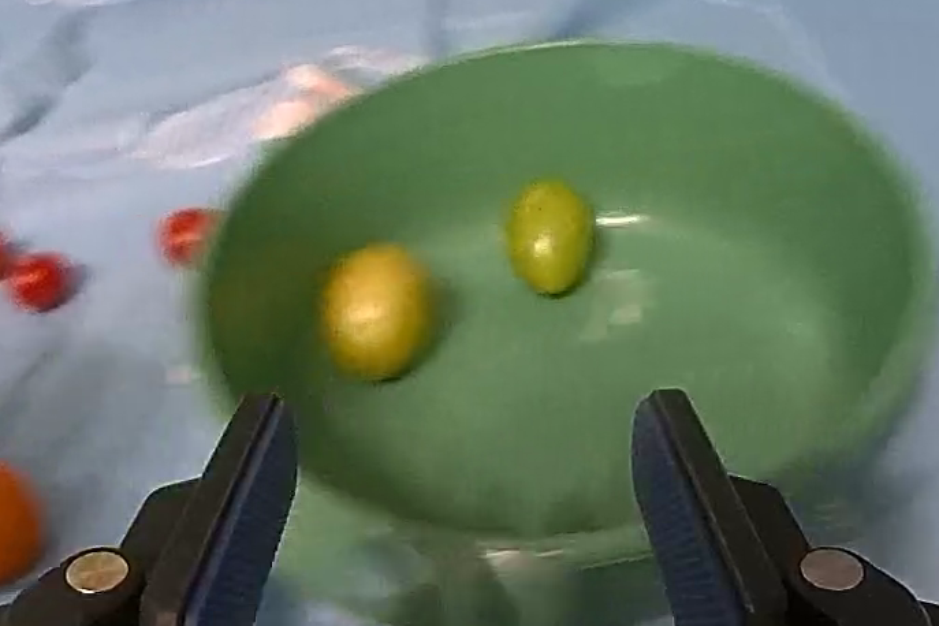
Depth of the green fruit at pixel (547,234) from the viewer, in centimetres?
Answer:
Around 29.9 centimetres.
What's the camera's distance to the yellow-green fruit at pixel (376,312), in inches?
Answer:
Its depth is about 10.9 inches.
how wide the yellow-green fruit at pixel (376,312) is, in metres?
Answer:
About 0.039 metres.
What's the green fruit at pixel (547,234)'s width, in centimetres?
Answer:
Just about 3.3 centimetres.
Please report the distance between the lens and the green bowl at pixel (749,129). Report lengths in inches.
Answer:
Depth: 10.9 inches.
